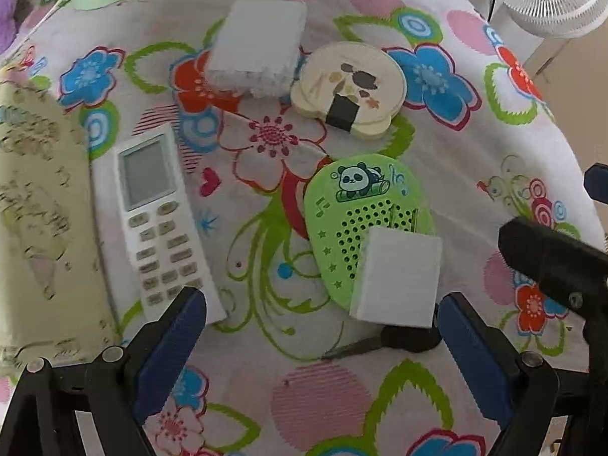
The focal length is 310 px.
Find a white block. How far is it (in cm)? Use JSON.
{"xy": [396, 281], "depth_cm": 13.9}
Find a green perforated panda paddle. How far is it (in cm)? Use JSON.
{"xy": [367, 207], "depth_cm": 17.4}
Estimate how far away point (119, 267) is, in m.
0.161
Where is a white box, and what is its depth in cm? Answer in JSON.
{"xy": [261, 44], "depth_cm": 17.8}
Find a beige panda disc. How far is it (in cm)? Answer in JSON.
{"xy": [353, 86], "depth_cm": 19.5}
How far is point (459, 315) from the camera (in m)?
0.094
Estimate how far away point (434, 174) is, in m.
0.192
